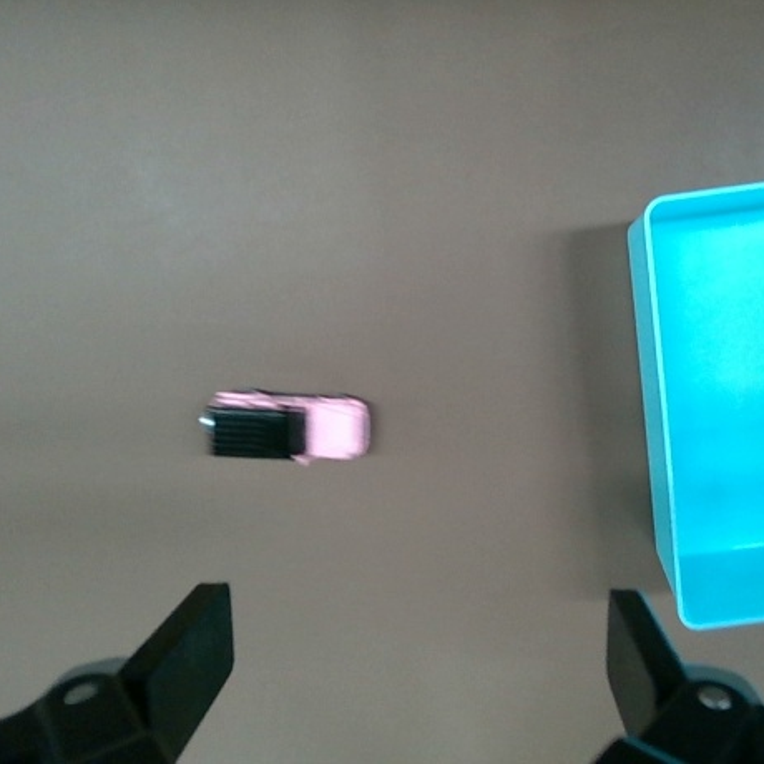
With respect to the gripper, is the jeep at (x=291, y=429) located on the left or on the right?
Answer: Left, I think.
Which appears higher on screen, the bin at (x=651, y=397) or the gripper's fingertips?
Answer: The bin at (x=651, y=397) is higher in the picture.
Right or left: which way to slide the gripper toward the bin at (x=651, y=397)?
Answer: Confirmed: right.
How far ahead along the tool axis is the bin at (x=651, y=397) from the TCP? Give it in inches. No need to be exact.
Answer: That'd be 14in.
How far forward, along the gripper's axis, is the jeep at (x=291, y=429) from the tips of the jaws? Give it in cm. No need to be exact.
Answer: I'd say 39cm.
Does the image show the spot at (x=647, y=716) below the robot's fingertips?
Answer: Yes.
